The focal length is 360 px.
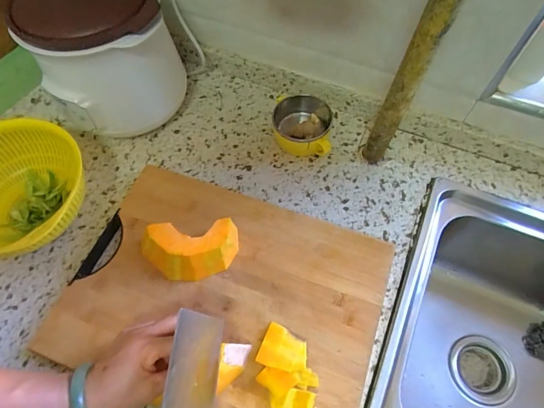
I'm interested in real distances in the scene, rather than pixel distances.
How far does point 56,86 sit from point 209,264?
1.088 feet

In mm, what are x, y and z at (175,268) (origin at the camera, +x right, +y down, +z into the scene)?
(-125, 83, 462)

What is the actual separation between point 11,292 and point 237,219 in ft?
1.080

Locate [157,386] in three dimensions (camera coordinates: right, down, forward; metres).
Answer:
(-0.114, 0.182, 0.354)

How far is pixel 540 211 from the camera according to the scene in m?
0.538

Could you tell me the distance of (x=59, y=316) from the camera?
1.486 ft

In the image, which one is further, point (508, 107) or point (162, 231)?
point (508, 107)

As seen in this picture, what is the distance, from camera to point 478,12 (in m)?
0.425

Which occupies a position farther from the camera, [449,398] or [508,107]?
[449,398]

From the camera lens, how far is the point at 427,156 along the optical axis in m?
0.594

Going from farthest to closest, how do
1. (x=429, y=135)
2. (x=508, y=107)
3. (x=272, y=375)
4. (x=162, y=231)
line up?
(x=429, y=135)
(x=508, y=107)
(x=162, y=231)
(x=272, y=375)

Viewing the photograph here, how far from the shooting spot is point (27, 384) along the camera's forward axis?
0.326 m

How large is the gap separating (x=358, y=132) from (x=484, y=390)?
51.1 cm

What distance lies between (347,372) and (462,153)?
1.328 feet

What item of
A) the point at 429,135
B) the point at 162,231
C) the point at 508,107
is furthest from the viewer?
the point at 429,135

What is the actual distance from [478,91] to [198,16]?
471mm

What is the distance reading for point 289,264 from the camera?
484 mm

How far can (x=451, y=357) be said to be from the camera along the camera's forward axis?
2.107ft

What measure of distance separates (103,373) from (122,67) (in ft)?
1.238

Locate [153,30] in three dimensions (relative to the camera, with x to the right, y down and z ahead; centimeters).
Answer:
(-15.6, -23.0, 47.0)

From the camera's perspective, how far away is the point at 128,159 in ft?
1.962

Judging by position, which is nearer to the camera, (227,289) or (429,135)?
(227,289)

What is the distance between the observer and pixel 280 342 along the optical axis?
0.424m
